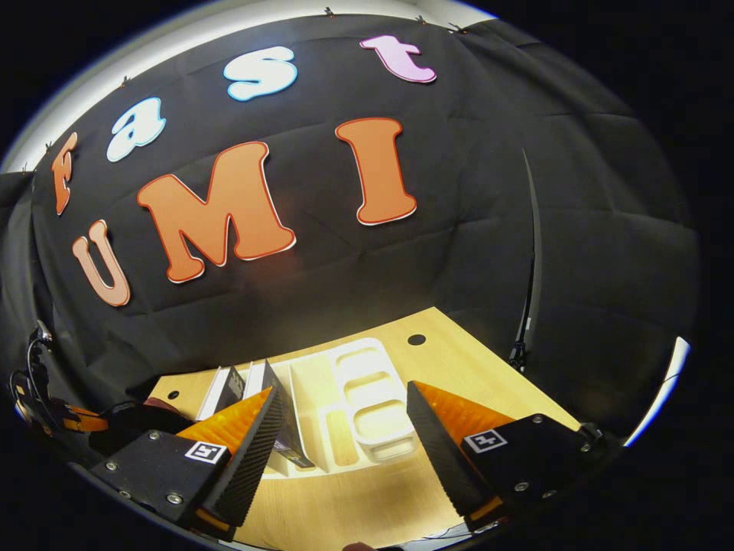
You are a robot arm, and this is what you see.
Tell me the distance from the camera to pixel (x=306, y=324).
roughly 69.3 cm
Tell me the distance from the camera to pixel (x=413, y=185).
roughly 59.8 cm
Tell me the distance from the camera to pixel (x=435, y=152).
roughly 57.6 cm
Tell me the distance from the camera to pixel (x=301, y=188).
roughly 52.4 cm
Tell me the distance from the camera to pixel (x=198, y=332).
roughly 60.0 cm
Tell me the distance from the camera to pixel (x=186, y=240).
roughly 46.7 cm
Between pixel (x=306, y=324) and pixel (x=366, y=366), what's the distance?
roughly 33.3 cm
Checking: how far is pixel (x=366, y=366) from my camera right now?
roughly 41.1 cm
